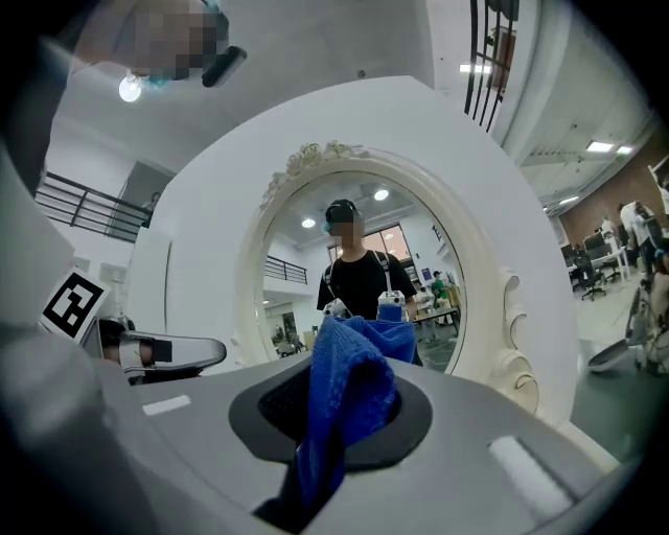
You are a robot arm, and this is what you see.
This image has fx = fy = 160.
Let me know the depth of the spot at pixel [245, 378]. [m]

Measured from the camera, the spot at pixel [245, 378] is 0.06 m away.

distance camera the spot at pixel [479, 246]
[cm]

In this image, the depth of the spot at pixel [479, 246] is roughly 19 cm.

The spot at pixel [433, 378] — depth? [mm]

Measured from the camera, the spot at pixel [433, 378] is 63 mm away.

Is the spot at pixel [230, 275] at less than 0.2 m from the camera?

nope

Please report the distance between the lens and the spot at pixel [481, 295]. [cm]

In camera coordinates, the spot at pixel [481, 295] has a depth of 19 cm.

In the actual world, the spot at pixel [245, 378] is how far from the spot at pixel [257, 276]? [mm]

The distance from the spot at pixel [245, 378] to the spot at pixel [257, 276] is 380 mm.

